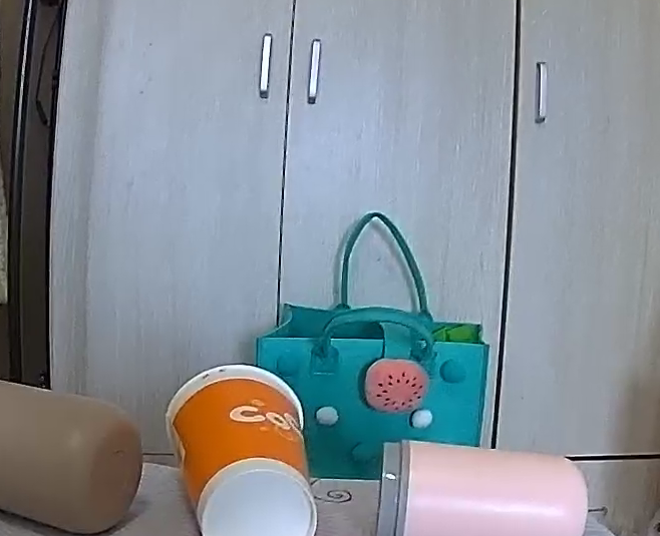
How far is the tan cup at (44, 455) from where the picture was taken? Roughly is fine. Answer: Roughly 0.36 meters.
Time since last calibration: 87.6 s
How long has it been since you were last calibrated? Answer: It has been 87.6 seconds since my last calibration.
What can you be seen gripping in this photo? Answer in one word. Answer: Nothing
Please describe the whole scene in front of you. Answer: A tilted orange and white paper cup lies between a tan rounded container on the left and a pink one on the right, on a pale patterned cloth. Behind them stands a teal handbag decorated with pompoms and a watermelon-like patch. Pale wood-grain cupboard doors with metal handles fill the background.
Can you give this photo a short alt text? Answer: Several containers and a handbag sit in front of pale wardrobe doors.
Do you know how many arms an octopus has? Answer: Eight arms
